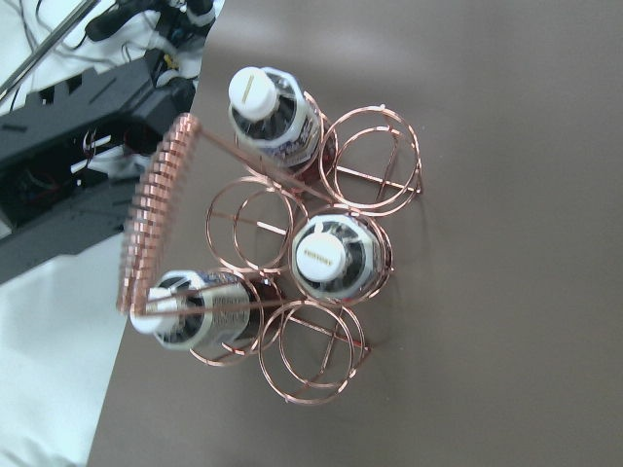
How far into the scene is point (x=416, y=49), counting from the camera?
Roughly 49.8 cm from the viewpoint.
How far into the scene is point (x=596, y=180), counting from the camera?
Roughly 44.3 cm from the viewpoint.
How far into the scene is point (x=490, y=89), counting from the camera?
Roughly 47.5 cm from the viewpoint.
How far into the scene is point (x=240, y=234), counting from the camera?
Roughly 53.4 cm from the viewpoint.
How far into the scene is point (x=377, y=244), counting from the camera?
Roughly 36.9 cm from the viewpoint.
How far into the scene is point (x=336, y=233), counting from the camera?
Roughly 32.9 cm from the viewpoint.
